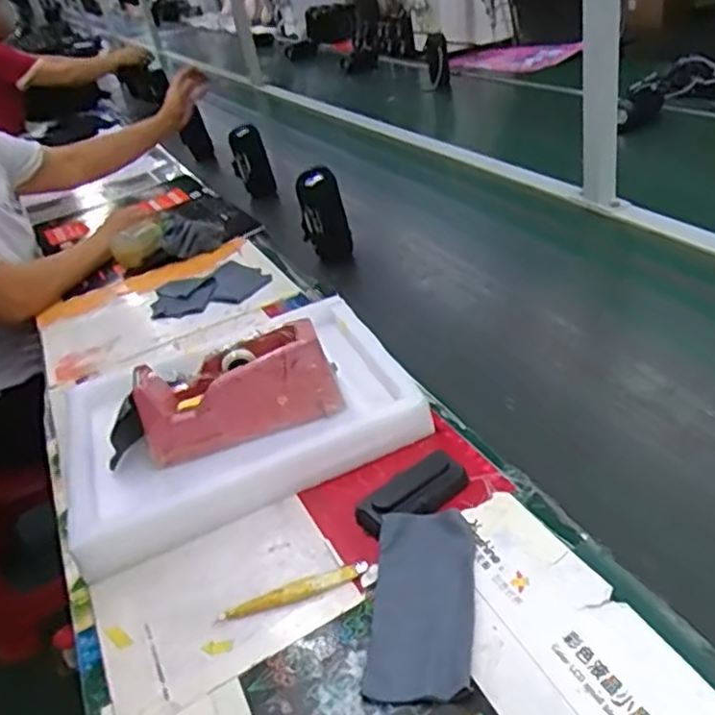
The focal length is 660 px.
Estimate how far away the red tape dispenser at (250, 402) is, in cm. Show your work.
Endpoints: (140, 421), (329, 360)
Actual size: about 21.0 cm
Size in the image = sqrt((329 - 140)^2 + (421 - 360)^2) = 199 px
Distance = focal length * actual size / size in the image = 660 * 21.0 / 199 = 69.6 cm
